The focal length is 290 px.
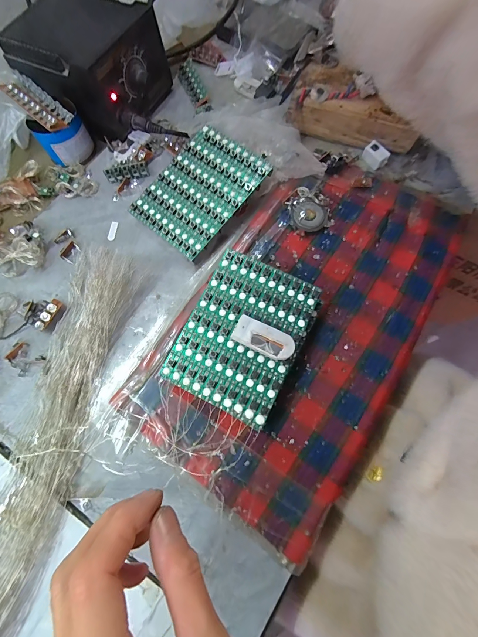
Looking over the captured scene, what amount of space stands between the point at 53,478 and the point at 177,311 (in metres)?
0.176

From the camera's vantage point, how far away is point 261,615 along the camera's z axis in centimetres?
22.8

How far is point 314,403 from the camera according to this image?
26.8 cm

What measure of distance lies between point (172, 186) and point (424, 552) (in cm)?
35.3

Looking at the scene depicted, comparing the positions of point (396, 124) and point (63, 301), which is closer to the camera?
point (63, 301)

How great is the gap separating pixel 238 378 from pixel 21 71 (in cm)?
40.2

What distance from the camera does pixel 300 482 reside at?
251 mm

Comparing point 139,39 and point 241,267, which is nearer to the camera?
point 241,267

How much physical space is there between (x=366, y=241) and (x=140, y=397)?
0.899ft

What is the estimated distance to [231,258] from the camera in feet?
0.888

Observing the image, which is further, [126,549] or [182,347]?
[182,347]

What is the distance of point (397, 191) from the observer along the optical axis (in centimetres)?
33.5

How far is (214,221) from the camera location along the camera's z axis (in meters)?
0.294

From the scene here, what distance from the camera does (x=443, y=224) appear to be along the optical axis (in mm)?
326

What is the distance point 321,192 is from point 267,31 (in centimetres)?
24.3

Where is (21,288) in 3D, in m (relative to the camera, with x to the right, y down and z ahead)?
(-0.224, -0.031, 0.288)

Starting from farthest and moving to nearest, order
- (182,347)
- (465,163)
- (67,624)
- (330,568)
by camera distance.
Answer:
(330,568), (465,163), (182,347), (67,624)

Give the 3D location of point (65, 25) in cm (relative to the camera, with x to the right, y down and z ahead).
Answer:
(-17.9, -30.3, 28.4)

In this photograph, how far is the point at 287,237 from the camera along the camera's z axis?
1.025 feet

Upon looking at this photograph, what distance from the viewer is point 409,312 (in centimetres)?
29.4

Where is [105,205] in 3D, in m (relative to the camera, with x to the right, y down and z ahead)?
(-0.151, -0.127, 0.317)

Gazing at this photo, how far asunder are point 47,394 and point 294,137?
0.361 metres

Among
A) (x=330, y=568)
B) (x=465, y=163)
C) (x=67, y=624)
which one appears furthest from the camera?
(x=330, y=568)
